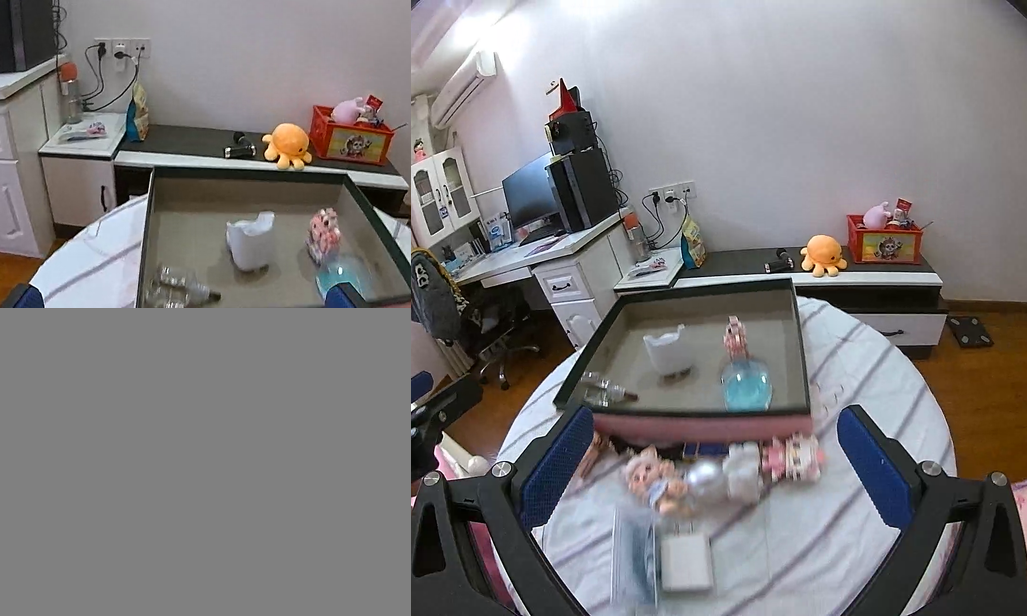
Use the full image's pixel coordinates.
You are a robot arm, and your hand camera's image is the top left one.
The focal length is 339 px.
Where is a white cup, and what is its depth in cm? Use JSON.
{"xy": [250, 240], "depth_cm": 34.2}
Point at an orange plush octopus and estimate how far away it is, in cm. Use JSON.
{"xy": [288, 144], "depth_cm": 119.7}
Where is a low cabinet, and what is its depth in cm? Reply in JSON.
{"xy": [181, 142], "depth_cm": 135.5}
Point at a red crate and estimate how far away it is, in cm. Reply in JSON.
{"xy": [353, 140], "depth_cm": 124.3}
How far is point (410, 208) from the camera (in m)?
1.604
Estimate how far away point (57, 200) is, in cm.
132.6
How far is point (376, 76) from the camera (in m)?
1.299
